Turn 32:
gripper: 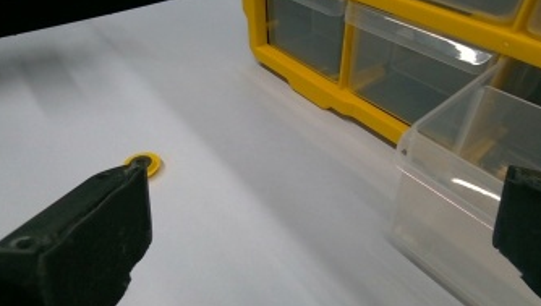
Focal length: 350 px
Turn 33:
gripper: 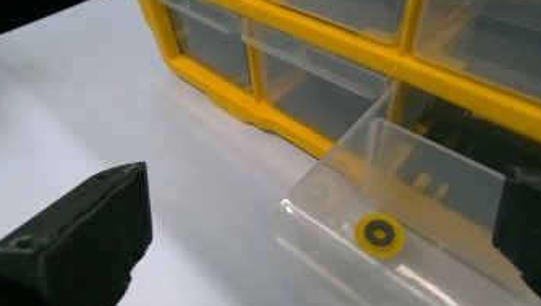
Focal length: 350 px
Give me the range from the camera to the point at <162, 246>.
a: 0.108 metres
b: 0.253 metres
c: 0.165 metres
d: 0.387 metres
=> b: 0.253 metres
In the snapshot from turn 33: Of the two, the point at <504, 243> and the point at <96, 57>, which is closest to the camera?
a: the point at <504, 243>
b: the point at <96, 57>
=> a: the point at <504, 243>
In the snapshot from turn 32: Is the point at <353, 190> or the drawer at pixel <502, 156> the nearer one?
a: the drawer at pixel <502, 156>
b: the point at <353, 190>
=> a: the drawer at pixel <502, 156>
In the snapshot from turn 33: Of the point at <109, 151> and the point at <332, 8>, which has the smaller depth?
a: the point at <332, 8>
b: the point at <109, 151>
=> a: the point at <332, 8>
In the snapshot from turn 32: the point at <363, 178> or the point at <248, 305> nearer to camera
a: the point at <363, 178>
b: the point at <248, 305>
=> b: the point at <248, 305>
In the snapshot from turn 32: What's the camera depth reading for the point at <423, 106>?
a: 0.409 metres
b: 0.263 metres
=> b: 0.263 metres
